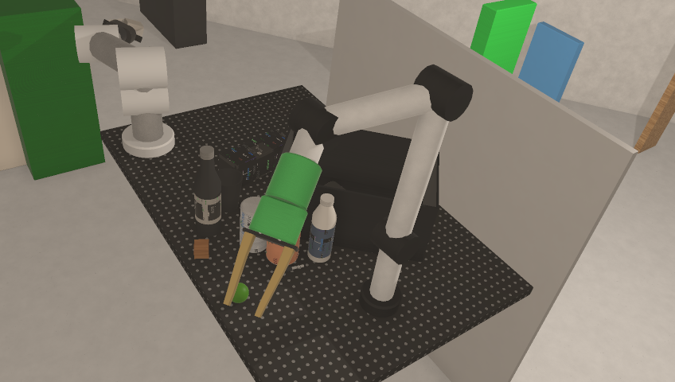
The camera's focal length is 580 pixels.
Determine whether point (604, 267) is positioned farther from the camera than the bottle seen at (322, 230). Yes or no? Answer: yes
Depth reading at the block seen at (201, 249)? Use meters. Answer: 1.29 m
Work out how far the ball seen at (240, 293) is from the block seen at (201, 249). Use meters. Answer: 0.16 m
